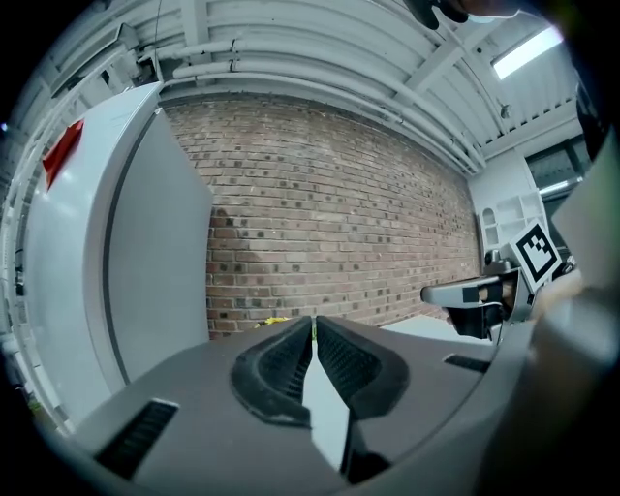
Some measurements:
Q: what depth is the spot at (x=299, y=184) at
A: The distance between the camera and the spot at (x=299, y=184) comes out to 798 millimeters.
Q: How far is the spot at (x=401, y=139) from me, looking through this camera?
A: The z-distance from the camera to the spot at (x=401, y=139) is 1195 millimeters.
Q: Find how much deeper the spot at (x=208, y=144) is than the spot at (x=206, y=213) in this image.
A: The distance from the camera to the spot at (x=208, y=144) exceeds that to the spot at (x=206, y=213) by 128 millimeters.
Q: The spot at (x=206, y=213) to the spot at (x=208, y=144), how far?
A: The direct distance between the spot at (x=206, y=213) and the spot at (x=208, y=144) works out to 526 millimeters.
